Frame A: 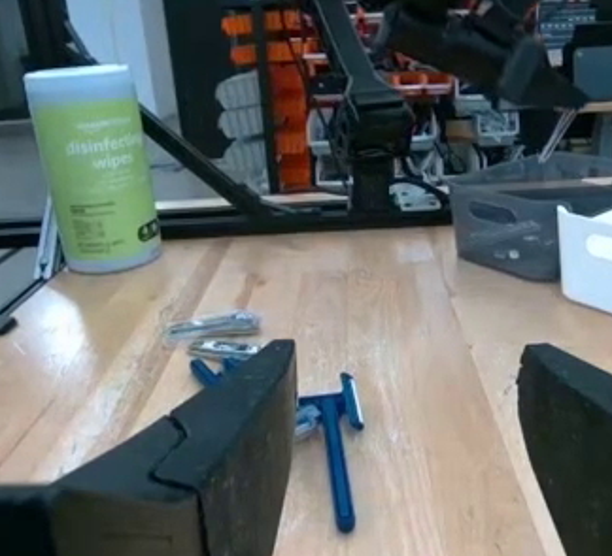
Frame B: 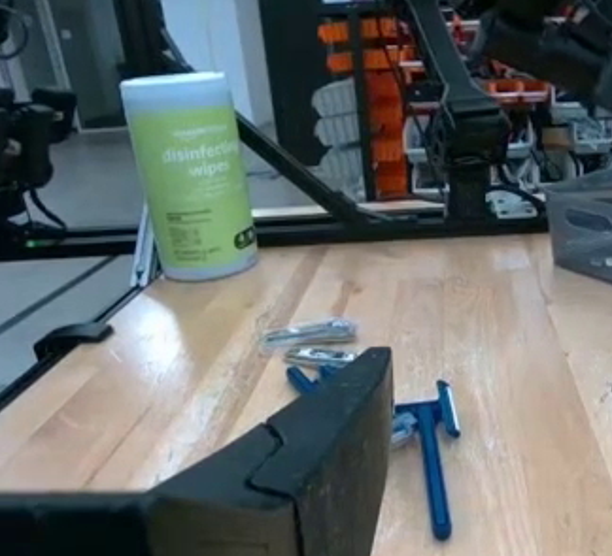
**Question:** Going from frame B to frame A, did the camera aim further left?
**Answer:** No

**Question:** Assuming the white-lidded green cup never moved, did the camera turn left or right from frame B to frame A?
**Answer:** Right

